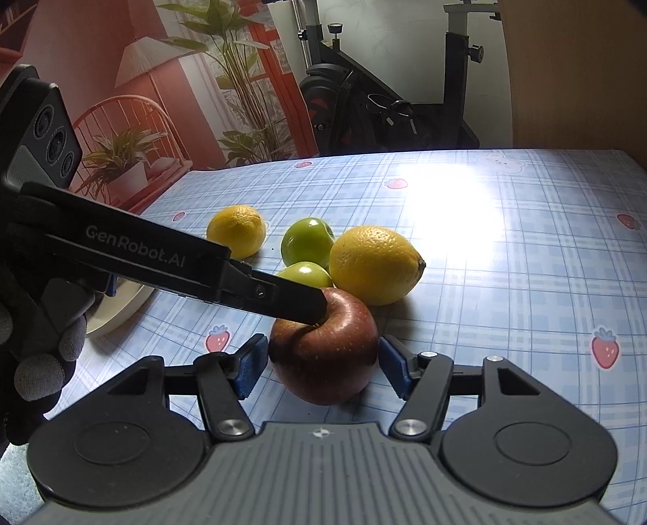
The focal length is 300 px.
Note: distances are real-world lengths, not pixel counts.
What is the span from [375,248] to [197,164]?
0.86m

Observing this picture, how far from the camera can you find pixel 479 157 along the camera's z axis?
31.3cm

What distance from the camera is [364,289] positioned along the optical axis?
0.589 ft

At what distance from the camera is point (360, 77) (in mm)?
865

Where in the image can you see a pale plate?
[121,299]

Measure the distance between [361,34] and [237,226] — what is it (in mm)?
1184

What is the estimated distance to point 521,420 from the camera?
0.165 feet

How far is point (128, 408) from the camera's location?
5.5 cm

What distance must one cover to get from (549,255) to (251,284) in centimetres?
20.9

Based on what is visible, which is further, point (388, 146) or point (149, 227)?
point (388, 146)

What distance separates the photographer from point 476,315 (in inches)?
6.75

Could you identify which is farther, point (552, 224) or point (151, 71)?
point (151, 71)

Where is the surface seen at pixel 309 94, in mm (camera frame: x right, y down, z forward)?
(-39, -665, 1045)

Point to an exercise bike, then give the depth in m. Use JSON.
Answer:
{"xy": [388, 101], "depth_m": 0.744}

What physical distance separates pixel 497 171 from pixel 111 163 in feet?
2.96

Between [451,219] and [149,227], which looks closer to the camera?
[149,227]

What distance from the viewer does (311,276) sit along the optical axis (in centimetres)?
19.0

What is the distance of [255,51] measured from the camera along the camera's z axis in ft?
2.64

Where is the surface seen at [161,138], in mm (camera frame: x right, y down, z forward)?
(-464, -376, 754)
